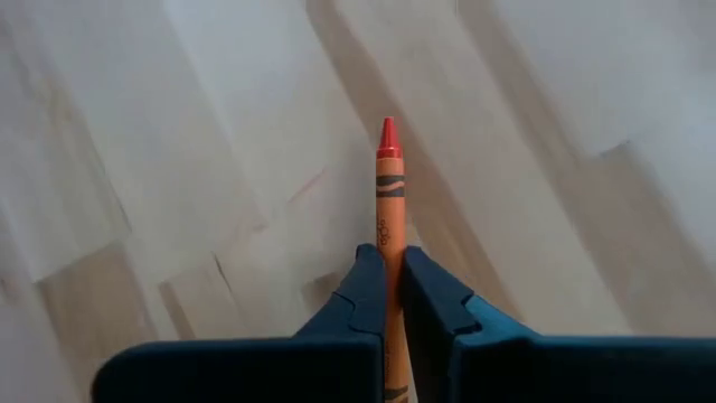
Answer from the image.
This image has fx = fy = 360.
- Where along the depth axis is the orange-red crayon at (387,202), counting from the camera? In millimeters, please.
- Approximately 103 mm
- Give me the depth of the surface at (479,334). In millimeters, please.
- Approximately 59 mm
- camera to the surface at (631,86) distance pls
In millimeters, please.
- Approximately 112 mm
- The orange-red crayon at (387,202) to the surface at (479,334), how far? In millimeters, please.
- Approximately 50 mm
- How far does the camera sit from the surface at (91,264)? In millimeters, please.
- Approximately 131 mm
- Compute the depth of the surface at (157,333) in camera coordinates. In millimeters, please.
- Approximately 127 mm
- camera to the surface at (619,29) distance pls
In millimeters, please.
- Approximately 113 mm
